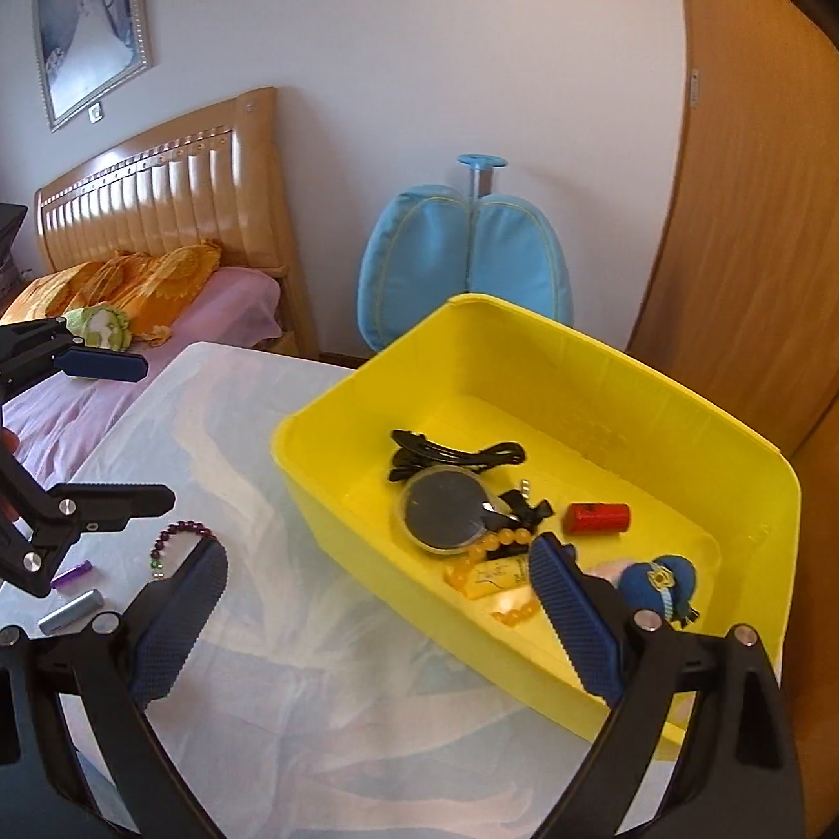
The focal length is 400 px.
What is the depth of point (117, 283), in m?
1.14
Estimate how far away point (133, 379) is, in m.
0.20
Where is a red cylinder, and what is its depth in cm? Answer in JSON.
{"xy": [582, 517], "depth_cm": 27.3}
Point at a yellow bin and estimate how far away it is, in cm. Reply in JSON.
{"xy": [485, 371], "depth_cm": 37.3}
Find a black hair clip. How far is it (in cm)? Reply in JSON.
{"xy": [417, 452], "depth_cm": 32.4}
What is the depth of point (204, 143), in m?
0.90
